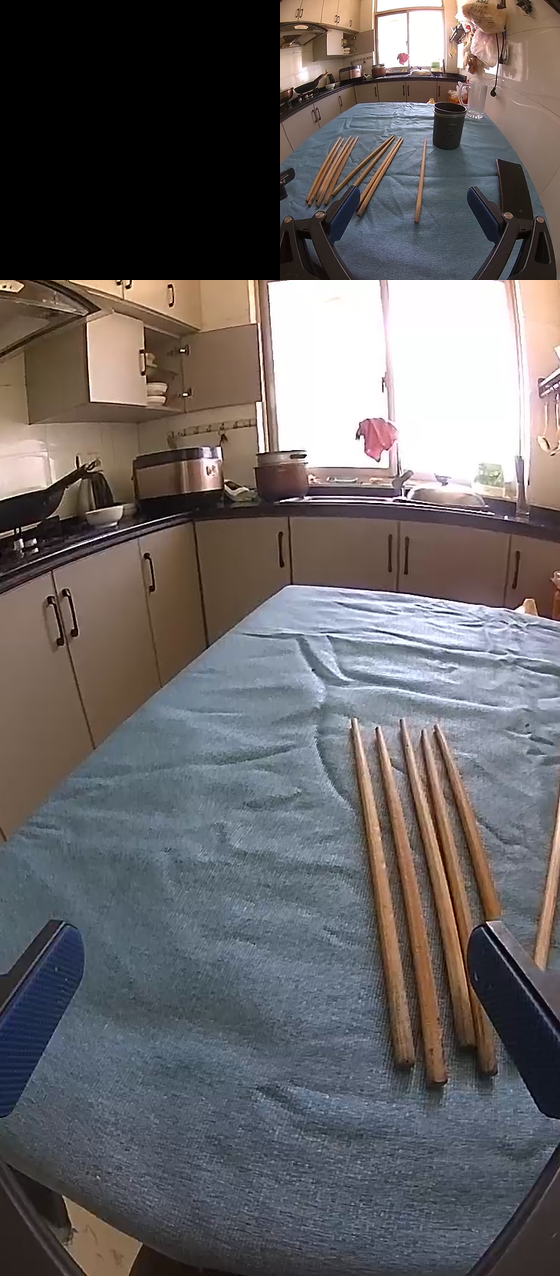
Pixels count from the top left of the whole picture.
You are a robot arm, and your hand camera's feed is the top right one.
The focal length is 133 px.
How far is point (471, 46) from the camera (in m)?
0.548
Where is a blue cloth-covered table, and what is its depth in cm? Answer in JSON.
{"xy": [394, 248], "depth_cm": 13.7}
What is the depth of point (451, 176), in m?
0.248
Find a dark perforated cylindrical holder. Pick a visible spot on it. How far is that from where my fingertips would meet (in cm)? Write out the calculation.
Where the fingertips would meet: pixel (414, 185), depth ≈ 12.9 cm
Dark perforated cylindrical holder: pixel (448, 127), depth ≈ 28.7 cm
Ahead = object depth - fingertip depth = 28.7 - 12.9 = 15.8 cm
Right of the fingertips ≈ 7.9 cm
Down from the fingertips ≈ -8.5 cm
Straight-line distance = sqrt(ahead^2 + right^2 + down^2) = sqrt(15.8^2 + 7.9^2 + (-8.5)^2) = 19.6 cm
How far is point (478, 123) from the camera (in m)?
0.463
